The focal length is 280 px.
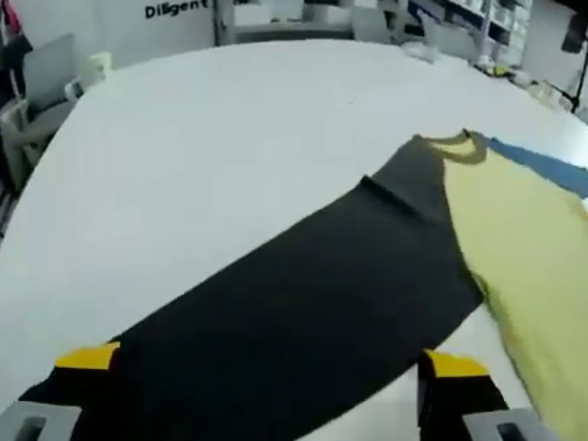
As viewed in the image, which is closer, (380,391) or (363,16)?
(380,391)

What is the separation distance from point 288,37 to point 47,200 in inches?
96.73

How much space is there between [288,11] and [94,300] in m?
2.374

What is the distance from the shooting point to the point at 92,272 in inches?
6.82

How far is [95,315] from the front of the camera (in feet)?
0.490

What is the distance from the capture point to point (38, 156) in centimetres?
149.5

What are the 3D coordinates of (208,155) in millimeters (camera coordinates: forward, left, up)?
(283, 89, 69)

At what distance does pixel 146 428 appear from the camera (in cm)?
10.5

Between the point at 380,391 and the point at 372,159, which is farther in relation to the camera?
the point at 372,159

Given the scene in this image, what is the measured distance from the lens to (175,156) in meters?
0.282

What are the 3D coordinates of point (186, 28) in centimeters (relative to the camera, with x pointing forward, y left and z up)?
(185.1, 87.0, 162.7)

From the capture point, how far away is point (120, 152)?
29.1 centimetres

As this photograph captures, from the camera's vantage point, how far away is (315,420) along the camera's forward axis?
12.0 centimetres

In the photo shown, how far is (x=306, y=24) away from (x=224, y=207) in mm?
2106

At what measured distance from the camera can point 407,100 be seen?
0.446m

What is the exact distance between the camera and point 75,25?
3.960ft

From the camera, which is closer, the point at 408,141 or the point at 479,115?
the point at 408,141

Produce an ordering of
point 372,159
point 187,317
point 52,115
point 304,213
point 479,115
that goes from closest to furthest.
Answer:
point 187,317 < point 304,213 < point 372,159 < point 479,115 < point 52,115

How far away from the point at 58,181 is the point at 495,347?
460 millimetres

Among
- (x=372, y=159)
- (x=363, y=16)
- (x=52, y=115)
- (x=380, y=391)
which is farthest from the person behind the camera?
(x=363, y=16)

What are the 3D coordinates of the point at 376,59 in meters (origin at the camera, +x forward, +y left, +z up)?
(0.700, -0.245, 0.465)

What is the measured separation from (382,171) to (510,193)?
17.7cm

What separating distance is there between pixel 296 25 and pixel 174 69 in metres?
1.616
